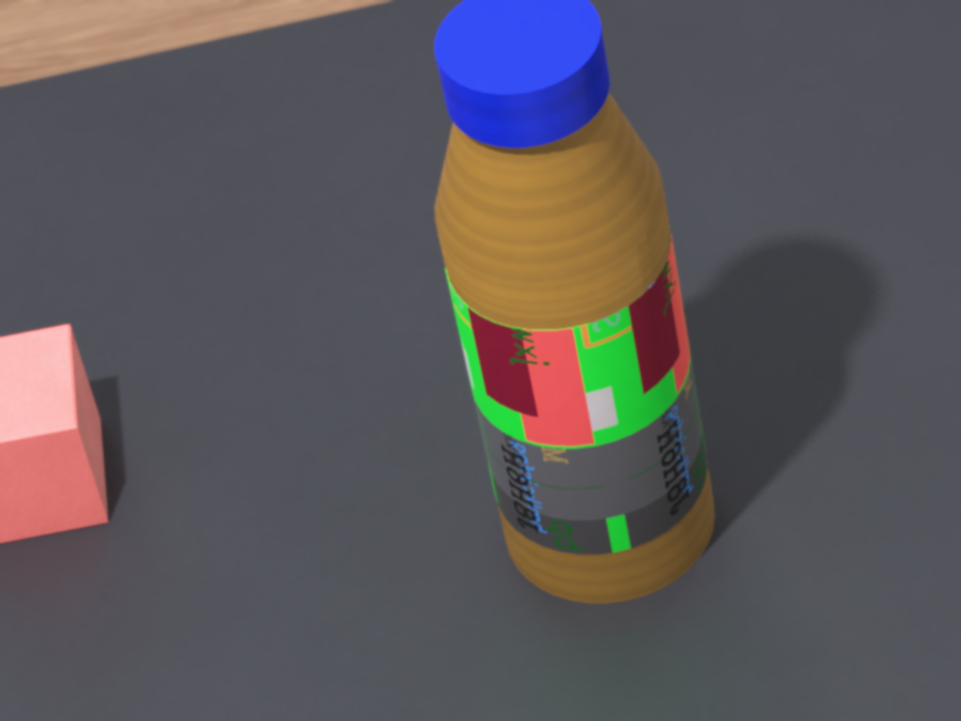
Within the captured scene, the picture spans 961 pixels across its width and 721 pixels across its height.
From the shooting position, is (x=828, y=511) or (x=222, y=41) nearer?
(x=828, y=511)

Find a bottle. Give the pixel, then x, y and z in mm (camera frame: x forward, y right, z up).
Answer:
(568, 305), at (724, 16, 10)

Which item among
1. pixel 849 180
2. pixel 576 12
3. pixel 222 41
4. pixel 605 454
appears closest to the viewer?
pixel 576 12

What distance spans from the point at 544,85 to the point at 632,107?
190mm

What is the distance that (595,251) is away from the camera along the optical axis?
71.8 centimetres

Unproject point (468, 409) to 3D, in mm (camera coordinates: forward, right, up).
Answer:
(827, -2, -10)

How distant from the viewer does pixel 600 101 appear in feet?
2.320

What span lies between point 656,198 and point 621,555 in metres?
0.083

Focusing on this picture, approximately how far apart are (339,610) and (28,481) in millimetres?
70

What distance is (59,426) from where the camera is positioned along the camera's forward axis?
2.622 ft

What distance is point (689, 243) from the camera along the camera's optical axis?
851mm

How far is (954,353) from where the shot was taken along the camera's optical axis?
2.682 ft

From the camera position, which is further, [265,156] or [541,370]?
[265,156]

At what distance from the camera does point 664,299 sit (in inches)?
29.12

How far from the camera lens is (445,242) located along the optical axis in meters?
0.730

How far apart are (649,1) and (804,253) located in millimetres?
92

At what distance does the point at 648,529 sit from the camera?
0.772 meters

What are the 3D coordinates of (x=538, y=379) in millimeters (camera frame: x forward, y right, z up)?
(739, 11, -4)
